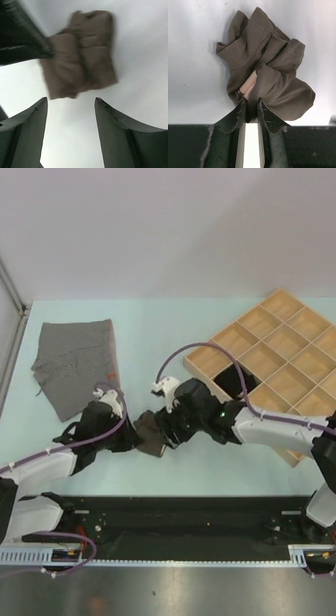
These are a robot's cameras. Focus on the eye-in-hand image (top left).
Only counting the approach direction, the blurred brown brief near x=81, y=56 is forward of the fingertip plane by 7 cm.
